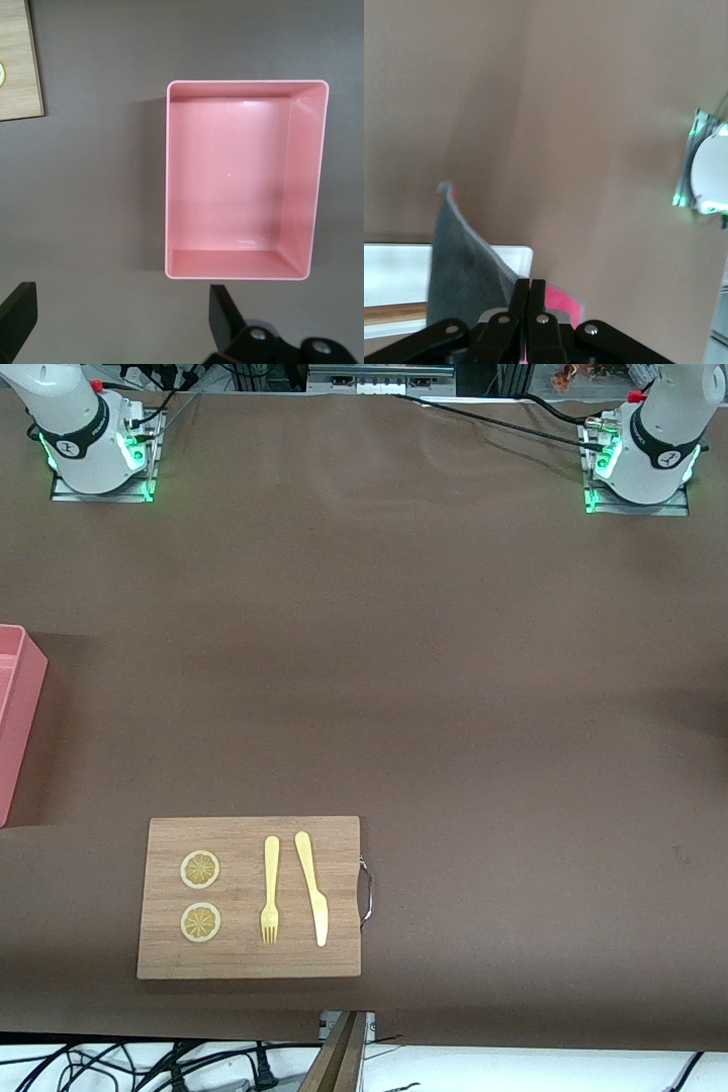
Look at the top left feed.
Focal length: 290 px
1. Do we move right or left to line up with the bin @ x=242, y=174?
right
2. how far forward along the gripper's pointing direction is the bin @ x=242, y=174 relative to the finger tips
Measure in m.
0.396
